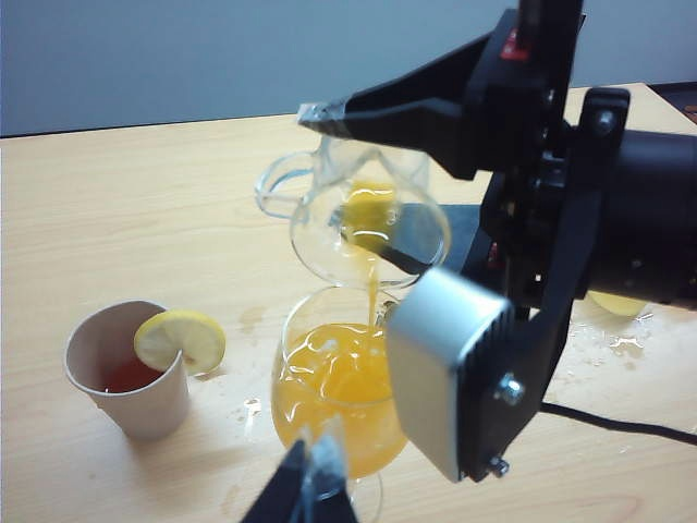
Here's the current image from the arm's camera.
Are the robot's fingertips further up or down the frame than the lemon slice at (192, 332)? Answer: Down.
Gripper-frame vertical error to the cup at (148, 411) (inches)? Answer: Down 6.8 in.
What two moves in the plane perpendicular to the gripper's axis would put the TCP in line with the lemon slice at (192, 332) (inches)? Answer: Left 4.0 in, down 4.8 in.
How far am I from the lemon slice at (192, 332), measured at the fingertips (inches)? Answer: 10.1 in.
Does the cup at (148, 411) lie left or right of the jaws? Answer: Left.
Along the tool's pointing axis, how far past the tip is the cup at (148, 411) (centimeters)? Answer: 18.1 cm.
